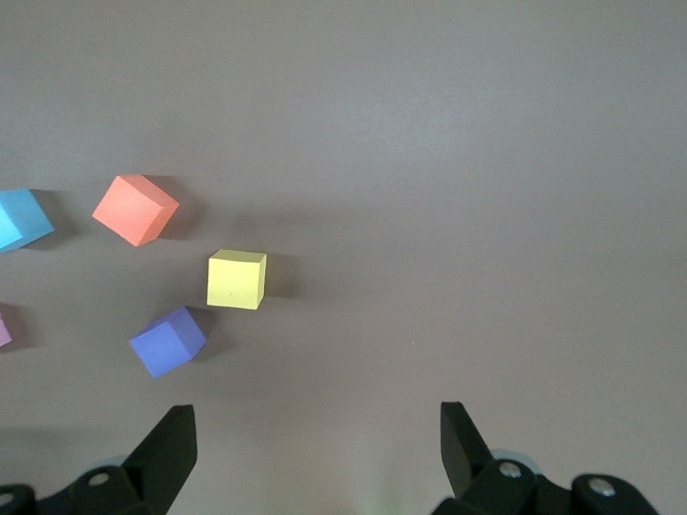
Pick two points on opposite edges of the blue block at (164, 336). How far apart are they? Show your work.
Physical size ≈ 6.6 cm
Edge pixels: (155, 321), (182, 363)
Size in the image = √((182 − 155)² + (363 − 321)²) = 50 px
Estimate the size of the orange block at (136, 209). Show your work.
Physical size ≈ 7.8 cm
Edge pixels: (107, 190), (163, 227)
Size in the image = √((163 − 107)² + (227 − 190)²) = 67 px
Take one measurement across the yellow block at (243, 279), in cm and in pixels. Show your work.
Physical size ≈ 6.6 cm
Edge pixels: (209, 276), (263, 282)
Size in the image = √((263 − 209)² + (282 − 276)²) = 54 px
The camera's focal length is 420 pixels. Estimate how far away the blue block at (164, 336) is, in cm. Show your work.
Depth = focal length × physical size ÷ size in the image = 420 × 6.6 ÷ 50 = 55.4 cm
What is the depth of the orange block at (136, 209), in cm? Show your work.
Depth = focal length × physical size ÷ size in the image = 420 × 7.8 ÷ 67 = 48.9 cm
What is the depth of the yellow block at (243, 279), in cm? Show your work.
Depth = focal length × physical size ÷ size in the image = 420 × 6.6 ÷ 54 = 51.3 cm
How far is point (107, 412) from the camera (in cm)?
61.7
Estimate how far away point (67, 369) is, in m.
0.601
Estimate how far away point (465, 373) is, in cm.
60.4
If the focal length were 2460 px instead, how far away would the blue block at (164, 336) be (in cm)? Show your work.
Depth = focal length × physical size ÷ size in the image = 2460 × 6.6 ÷ 50 = 324.7 cm
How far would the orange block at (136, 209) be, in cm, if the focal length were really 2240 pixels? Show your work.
Depth = focal length × physical size ÷ size in the image = 2240 × 7.8 ÷ 67 = 260.8 cm
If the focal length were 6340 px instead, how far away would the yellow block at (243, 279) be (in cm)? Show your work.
Depth = focal length × physical size ÷ size in the image = 6340 × 6.6 ÷ 54 = 774.9 cm
